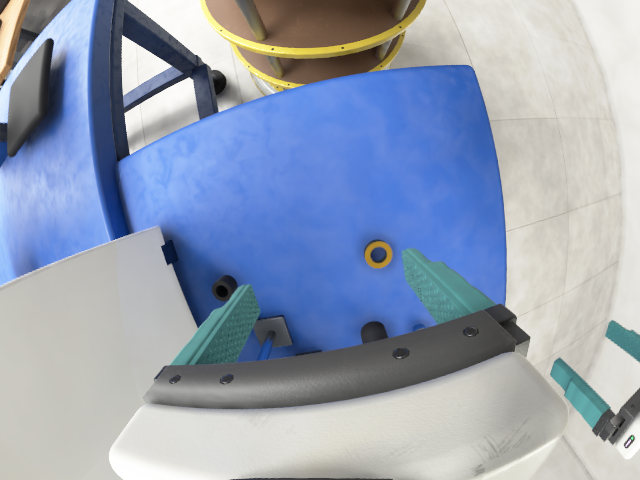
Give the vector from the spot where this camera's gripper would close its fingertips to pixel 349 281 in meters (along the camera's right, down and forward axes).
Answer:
(0.041, 0.035, 0.221)

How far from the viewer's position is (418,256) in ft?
0.507

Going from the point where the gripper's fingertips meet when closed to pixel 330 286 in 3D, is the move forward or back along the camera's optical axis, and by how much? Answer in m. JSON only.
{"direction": "forward", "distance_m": 0.224}

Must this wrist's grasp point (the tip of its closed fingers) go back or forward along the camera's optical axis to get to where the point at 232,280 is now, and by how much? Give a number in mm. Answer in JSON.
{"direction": "forward", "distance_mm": 218}

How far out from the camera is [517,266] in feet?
3.960

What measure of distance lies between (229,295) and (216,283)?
0.028 m

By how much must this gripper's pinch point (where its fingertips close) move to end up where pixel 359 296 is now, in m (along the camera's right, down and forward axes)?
(0.058, 0.060, 0.226)

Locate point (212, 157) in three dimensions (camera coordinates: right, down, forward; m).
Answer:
(-0.168, -0.129, 0.367)

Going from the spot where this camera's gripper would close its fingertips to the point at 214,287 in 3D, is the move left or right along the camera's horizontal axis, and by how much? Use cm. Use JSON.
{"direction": "left", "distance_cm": 17.4}

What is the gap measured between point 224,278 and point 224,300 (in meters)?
0.036

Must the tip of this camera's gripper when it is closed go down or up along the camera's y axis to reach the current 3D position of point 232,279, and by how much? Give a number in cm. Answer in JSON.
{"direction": "down", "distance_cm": 3.3}

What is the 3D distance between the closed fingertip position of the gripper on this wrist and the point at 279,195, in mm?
227

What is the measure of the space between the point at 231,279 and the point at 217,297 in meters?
0.038

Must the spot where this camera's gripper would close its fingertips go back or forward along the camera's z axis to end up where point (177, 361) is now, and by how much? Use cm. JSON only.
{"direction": "back", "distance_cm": 8.7}

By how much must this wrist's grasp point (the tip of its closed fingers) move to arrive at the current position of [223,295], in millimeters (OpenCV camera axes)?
(-163, 59, 213)

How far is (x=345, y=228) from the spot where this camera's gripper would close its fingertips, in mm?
211

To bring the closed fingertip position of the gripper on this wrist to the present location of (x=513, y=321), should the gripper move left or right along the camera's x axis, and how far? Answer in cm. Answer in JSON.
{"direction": "right", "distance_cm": 6.2}

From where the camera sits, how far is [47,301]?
146mm

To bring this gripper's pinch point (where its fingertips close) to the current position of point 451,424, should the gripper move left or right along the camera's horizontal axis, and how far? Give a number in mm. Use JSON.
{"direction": "right", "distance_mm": 18}

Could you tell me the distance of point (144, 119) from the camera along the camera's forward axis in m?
1.093
